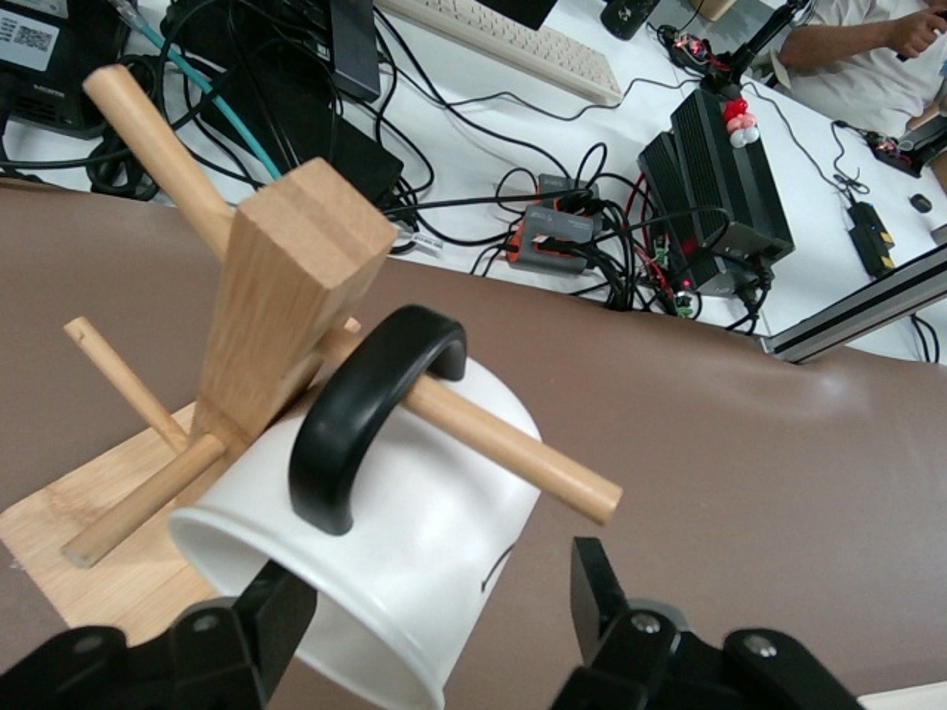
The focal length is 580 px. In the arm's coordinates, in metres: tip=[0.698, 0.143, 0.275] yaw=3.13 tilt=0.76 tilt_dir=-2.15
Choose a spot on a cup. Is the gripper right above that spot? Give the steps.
Cup: at (406, 583)
Going straight down, the gripper lands at: (442, 578)
Gap right in the picture ≈ -0.018 m
Gap up in the picture ≈ -0.006 m
Picture right, in the arm's axes = (cos(yaw), sin(yaw)) = (cos(3.13), sin(3.13)) = (-1.000, 0.012)
Picture up, in the arm's axes = (-sin(yaw), cos(yaw)) = (-0.012, -1.000)
Move = gap right × picture right + gap up × picture up = -0.018 × (-1.000, 0.012) + (-0.006) × (-0.012, -1.000) = (0.018, 0.006) m
Goal = tip + move = (0.698, 0.143) + (0.018, 0.006) = (0.716, 0.149) m
Length of the move = √(0.018² + 0.006²) = 0.019 m
Lined up (within 0.02 m)? 0.019 < 0.02, so yes
